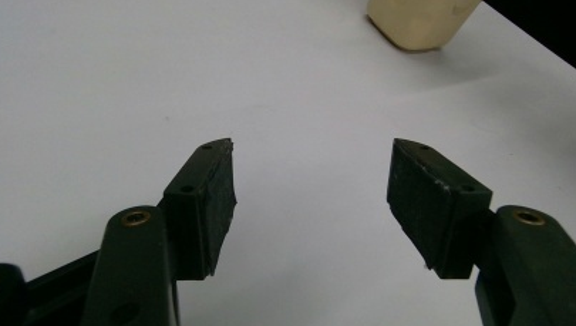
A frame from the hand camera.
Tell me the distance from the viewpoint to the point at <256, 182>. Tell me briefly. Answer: Estimated at 0.176 m.
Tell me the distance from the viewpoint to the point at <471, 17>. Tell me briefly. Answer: Estimated at 0.436 m.
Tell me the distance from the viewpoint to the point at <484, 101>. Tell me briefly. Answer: Estimated at 0.305 m.
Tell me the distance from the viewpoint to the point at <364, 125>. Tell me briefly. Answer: Estimated at 0.232 m.
